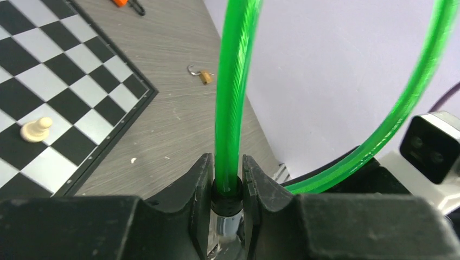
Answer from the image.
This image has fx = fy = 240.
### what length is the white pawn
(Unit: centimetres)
3.0

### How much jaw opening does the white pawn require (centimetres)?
2.1

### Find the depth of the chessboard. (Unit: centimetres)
28.9

